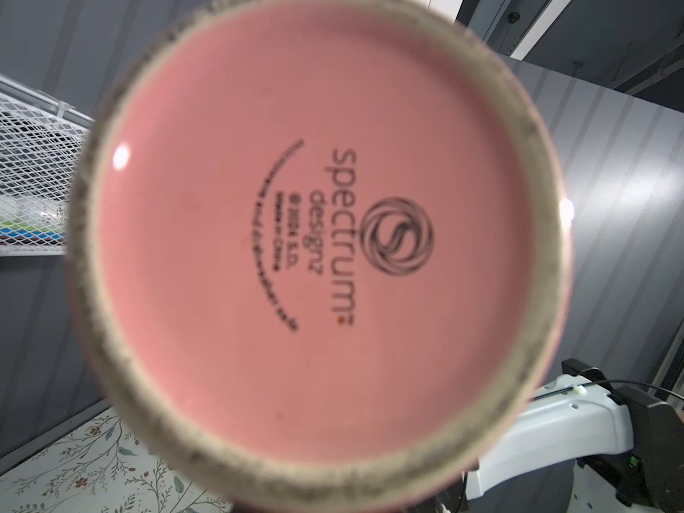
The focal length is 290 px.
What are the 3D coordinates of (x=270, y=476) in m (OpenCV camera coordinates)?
(-0.011, 0.032, 0.043)

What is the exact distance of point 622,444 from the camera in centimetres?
32.1

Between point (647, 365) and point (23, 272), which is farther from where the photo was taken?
point (647, 365)

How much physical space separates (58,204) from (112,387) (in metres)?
0.338

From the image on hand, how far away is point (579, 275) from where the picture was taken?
66.4 cm

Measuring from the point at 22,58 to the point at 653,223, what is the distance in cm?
103.6

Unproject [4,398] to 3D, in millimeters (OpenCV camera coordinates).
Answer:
(-458, 180, 345)

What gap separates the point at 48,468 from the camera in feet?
1.237

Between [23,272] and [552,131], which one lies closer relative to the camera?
[23,272]

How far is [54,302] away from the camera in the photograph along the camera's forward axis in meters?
0.369

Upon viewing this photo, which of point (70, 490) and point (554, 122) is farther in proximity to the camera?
point (554, 122)

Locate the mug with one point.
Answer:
(317,249)

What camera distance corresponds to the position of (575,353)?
2.200 feet

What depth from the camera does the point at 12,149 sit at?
0.774 ft

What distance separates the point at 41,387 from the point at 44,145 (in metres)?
0.358

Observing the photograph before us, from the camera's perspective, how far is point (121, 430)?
1.580 ft

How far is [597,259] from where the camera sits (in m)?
0.661

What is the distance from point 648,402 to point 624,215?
19.53 inches
